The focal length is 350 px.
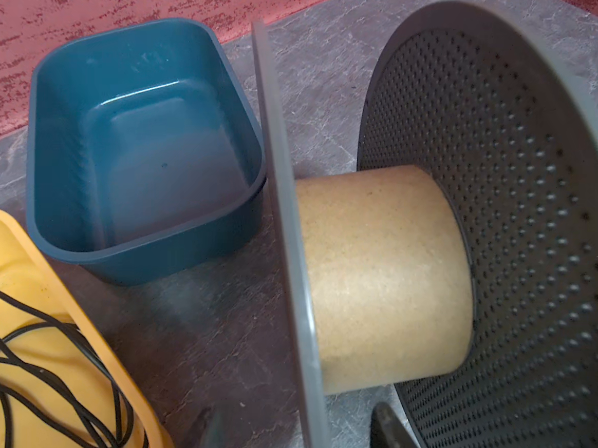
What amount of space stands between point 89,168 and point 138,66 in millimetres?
118

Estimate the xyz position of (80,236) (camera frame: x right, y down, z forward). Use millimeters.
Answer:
(-169, 9, 266)

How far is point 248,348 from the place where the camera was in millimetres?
242

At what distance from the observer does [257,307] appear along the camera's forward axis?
0.258m

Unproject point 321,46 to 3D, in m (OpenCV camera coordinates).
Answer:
(0.028, -0.207, 0.435)

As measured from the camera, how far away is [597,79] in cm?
39.5

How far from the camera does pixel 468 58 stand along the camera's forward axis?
0.104 metres

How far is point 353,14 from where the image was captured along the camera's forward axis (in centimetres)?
47.5

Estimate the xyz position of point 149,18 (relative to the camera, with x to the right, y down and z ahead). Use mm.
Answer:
(-173, -222, 399)

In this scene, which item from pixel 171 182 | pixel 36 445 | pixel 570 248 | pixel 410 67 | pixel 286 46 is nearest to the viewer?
pixel 570 248

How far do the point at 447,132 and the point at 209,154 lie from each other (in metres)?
0.261

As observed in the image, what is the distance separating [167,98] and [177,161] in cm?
9.2

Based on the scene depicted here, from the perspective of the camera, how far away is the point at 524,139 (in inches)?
3.44

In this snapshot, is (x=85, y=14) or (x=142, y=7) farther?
(x=142, y=7)

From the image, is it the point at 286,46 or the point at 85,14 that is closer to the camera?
the point at 85,14

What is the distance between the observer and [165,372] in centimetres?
23.4

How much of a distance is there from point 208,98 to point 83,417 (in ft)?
0.966

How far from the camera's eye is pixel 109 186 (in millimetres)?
315

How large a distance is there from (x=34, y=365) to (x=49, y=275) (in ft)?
0.249

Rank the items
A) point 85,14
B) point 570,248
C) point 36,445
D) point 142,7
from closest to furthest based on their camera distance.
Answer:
1. point 570,248
2. point 36,445
3. point 85,14
4. point 142,7

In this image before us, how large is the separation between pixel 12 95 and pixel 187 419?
1.219 ft

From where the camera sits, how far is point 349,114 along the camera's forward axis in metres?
0.369

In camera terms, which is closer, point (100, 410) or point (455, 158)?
point (455, 158)
